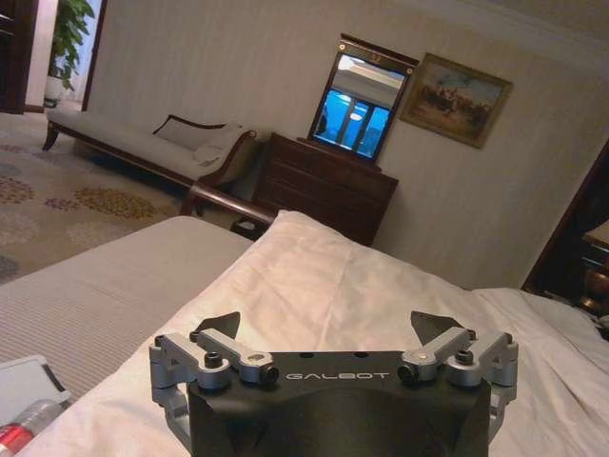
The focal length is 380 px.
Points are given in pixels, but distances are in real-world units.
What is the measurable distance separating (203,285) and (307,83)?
9.206ft

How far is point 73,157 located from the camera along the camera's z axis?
3.428 meters

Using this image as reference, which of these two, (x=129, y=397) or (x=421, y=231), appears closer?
(x=129, y=397)

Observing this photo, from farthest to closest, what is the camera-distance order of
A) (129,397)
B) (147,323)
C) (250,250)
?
(250,250) → (147,323) → (129,397)

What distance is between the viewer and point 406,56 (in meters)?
3.338

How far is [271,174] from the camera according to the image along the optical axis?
3291mm

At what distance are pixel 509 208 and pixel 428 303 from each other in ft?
8.752

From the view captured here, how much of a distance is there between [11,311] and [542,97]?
3934 millimetres

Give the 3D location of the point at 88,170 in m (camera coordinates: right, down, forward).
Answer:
(-1.883, -0.549, 3.226)

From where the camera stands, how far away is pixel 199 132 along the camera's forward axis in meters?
3.711

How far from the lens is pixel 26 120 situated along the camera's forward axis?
3981 millimetres

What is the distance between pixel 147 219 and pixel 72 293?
1.862m

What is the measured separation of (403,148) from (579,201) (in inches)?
63.64

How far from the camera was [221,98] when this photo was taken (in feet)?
12.138

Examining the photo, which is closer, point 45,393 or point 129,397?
point 129,397

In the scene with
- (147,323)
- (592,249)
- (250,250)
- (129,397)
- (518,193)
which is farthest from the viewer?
(518,193)

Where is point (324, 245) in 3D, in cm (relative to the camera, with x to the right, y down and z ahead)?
(7.3, 4.6, 155.2)

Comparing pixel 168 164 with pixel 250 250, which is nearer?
pixel 250 250

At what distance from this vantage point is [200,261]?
4.661ft

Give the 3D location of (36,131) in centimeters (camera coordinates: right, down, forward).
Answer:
(-269.8, -102.5, 371.6)

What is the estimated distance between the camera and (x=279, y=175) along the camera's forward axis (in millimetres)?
3283

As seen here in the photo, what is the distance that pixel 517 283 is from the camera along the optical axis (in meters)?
3.652

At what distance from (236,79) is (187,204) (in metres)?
2.246
